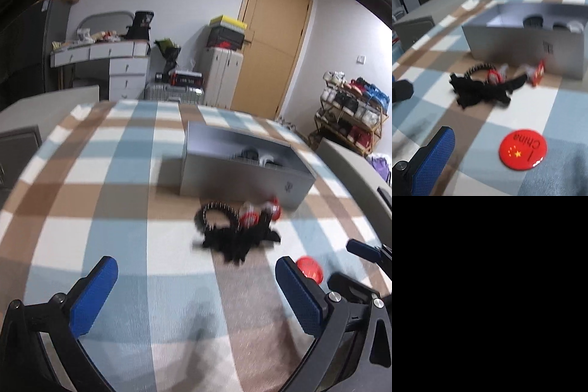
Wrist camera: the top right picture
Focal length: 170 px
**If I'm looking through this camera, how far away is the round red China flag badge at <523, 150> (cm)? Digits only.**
14

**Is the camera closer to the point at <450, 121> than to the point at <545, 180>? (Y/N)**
N

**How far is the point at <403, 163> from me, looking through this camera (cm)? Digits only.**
8

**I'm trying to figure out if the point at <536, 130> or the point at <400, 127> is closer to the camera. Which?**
point at <536, 130>

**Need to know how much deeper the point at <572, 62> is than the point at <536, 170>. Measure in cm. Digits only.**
4

